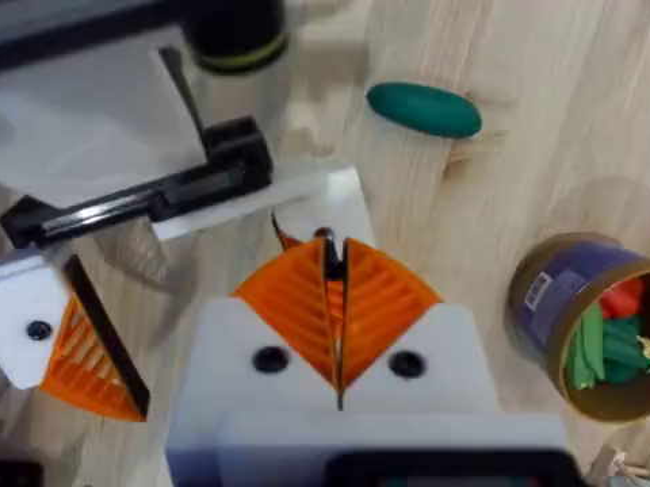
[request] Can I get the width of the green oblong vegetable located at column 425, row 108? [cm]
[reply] 3.2 cm
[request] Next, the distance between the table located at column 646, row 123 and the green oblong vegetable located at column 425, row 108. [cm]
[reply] They're about 21.6 cm apart.
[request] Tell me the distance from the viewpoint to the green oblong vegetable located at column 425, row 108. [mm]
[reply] The depth is 360 mm.
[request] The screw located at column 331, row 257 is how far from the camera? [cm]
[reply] Close to 20.7 cm.
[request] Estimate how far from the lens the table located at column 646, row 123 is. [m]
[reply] It's about 0.428 m away.
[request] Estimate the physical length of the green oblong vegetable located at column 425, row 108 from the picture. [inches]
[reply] Probably 3.5 in.
